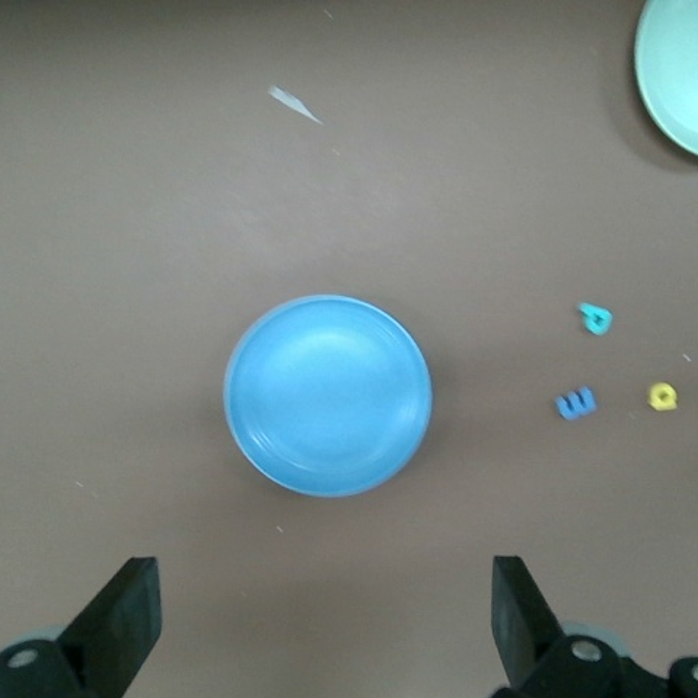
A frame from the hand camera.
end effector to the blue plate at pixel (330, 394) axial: 0.400 metres.
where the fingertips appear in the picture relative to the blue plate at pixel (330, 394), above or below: Below.
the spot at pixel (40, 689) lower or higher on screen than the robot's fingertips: Lower.
